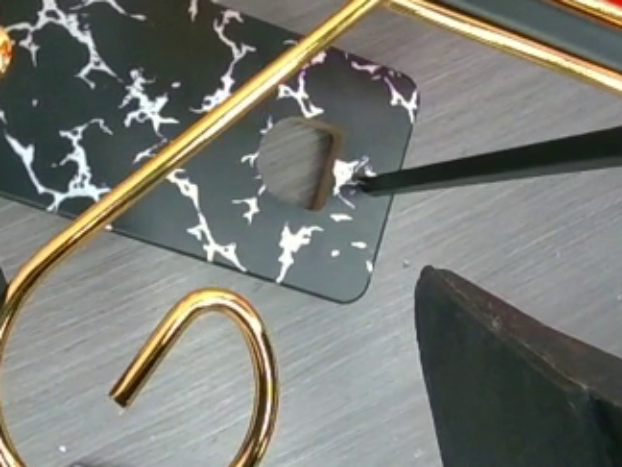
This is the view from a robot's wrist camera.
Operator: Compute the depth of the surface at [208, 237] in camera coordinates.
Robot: roughly 16.1 in
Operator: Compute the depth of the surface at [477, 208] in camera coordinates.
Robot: roughly 18.9 in
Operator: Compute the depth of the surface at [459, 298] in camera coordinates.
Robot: roughly 5.0 in
